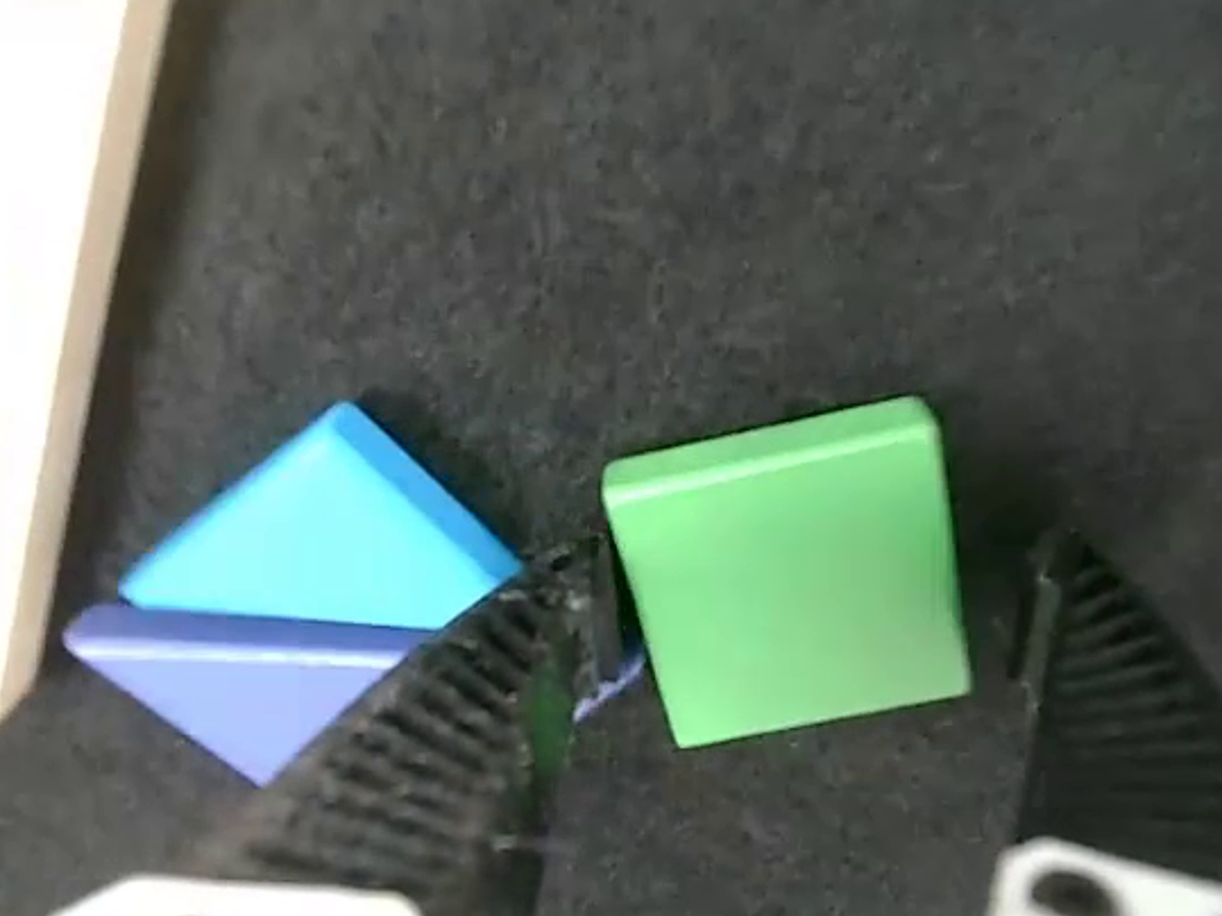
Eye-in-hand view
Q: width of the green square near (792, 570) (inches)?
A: 1.4in
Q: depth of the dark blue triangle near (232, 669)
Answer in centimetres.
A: About 11.4cm.
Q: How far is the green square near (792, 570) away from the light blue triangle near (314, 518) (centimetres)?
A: 5.1cm or so.
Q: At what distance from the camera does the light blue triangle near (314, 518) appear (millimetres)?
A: Roughly 109mm from the viewpoint.
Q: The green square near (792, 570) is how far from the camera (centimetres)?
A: About 11.1cm from the camera.
